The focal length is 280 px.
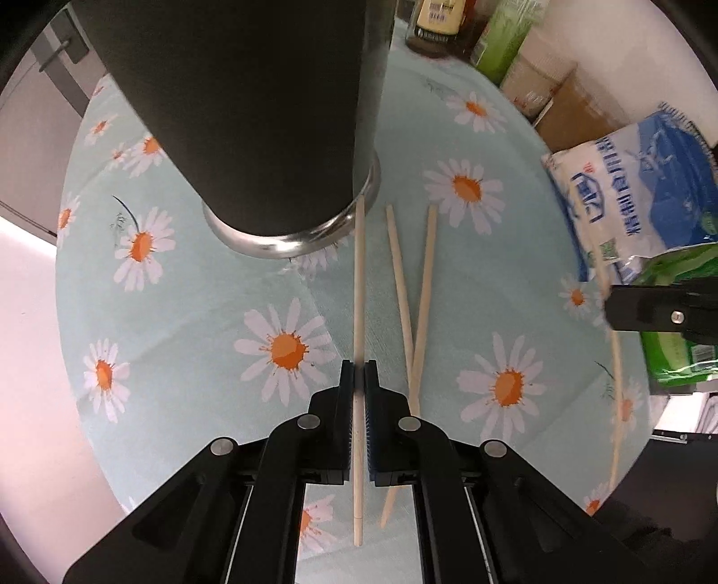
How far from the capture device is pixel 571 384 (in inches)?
5.90

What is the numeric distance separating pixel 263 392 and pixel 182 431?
0.06m

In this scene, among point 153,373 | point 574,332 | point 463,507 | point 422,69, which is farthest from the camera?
point 422,69

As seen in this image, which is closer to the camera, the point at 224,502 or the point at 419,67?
the point at 224,502

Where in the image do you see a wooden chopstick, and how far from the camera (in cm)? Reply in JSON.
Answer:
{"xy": [359, 279], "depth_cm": 14.0}

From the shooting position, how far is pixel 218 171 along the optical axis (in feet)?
0.28

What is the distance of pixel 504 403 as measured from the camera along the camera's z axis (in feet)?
0.48

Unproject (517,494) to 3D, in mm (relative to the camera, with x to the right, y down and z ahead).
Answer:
(38, 47, 47)

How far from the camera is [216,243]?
153mm

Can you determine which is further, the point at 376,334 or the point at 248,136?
the point at 376,334

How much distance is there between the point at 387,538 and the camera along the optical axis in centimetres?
12.5

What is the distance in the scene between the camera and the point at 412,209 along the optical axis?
6.45 inches

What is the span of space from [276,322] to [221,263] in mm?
51

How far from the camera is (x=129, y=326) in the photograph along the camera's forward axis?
0.14 meters

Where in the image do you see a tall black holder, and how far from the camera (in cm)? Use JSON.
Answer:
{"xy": [251, 112], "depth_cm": 6.1}

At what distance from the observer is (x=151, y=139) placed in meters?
0.17

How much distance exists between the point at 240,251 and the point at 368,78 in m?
0.12

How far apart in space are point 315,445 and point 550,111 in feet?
0.94

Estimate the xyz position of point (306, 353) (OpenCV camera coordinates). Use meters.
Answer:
(-0.029, 0.028, 0.145)
